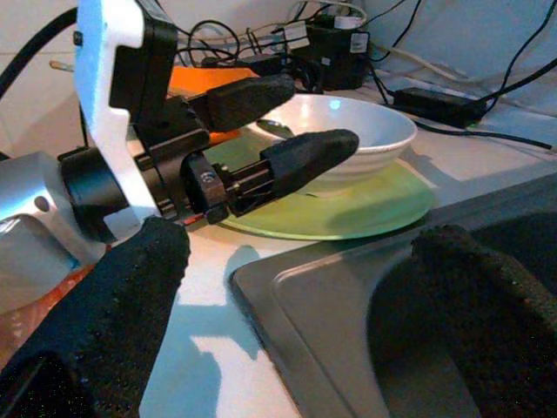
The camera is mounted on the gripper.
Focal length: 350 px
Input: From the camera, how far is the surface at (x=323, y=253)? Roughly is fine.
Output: Approx. 26 cm.
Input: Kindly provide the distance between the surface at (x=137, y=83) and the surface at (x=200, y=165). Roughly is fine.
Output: Approx. 5 cm.
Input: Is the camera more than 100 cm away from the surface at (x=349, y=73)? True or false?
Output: False.
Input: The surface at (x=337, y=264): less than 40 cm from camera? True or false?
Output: True.
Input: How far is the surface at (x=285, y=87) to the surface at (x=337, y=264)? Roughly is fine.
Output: Approx. 13 cm.
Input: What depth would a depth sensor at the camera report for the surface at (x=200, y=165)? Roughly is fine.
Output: Approx. 16 cm.
